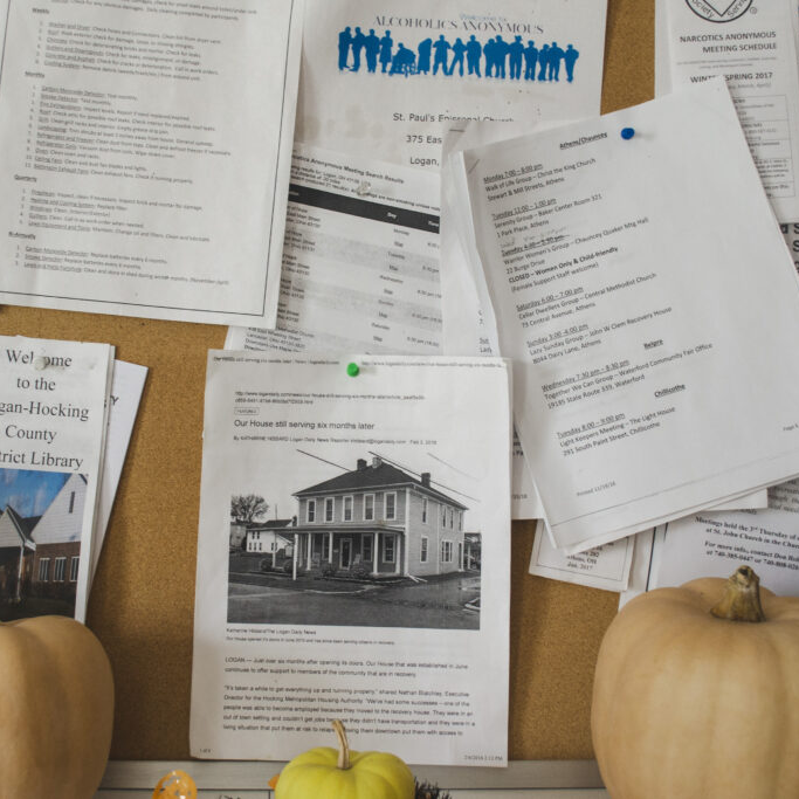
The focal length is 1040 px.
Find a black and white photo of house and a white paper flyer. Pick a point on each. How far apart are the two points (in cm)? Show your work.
Black and white photo of house: pixel (357, 552), depth ≈ 72.5 cm
White paper flyer: pixel (352, 556), depth ≈ 72.4 cm
Offset in the image plane ≈ 0.4 cm
Depth offset = 72.5 - 72.4 = 0.1 cm
Total distance = sqrt(offset in the image plane^2 + depth offset^2) = sqrt(0.4^2 + 0.1^2) = 0.4 cm
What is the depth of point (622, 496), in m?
0.722
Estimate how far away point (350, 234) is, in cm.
73.9
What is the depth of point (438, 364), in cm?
73.1
